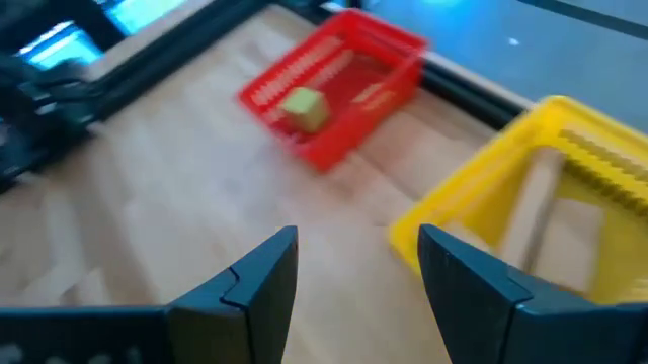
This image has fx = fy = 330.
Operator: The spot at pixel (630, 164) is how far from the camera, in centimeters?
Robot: The spot at pixel (630, 164) appears at a camera distance of 20.2 cm.
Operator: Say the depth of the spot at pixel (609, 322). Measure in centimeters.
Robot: The spot at pixel (609, 322) sits 4.2 cm from the camera.
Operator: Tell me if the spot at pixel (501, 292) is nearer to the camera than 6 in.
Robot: yep
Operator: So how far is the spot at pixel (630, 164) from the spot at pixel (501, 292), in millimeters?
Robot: The actual distance between the spot at pixel (630, 164) and the spot at pixel (501, 292) is close to 210 mm.
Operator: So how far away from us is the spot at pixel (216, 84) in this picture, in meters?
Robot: The distance between the lens and the spot at pixel (216, 84) is 0.419 m.
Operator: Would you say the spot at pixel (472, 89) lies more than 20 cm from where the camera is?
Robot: yep
